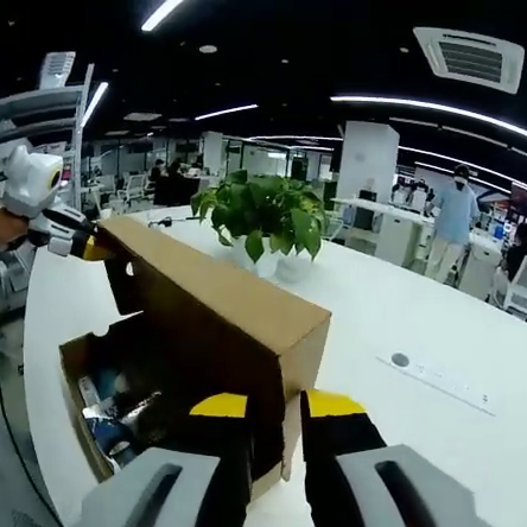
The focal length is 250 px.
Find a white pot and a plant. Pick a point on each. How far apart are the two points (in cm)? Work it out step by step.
White pot: pixel (266, 266), depth ≈ 70.7 cm
Plant: pixel (279, 208), depth ≈ 59.2 cm
Gap across the image ≈ 14.1 cm
Depth gap = 70.7 - 59.2 = 11.5 cm
Straight-line distance = √(gap across the image² + depth gap²) = √(14.1² + 11.5²) = 18.2 cm
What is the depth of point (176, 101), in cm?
398.8
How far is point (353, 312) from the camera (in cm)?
58.8
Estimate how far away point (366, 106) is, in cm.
380.5
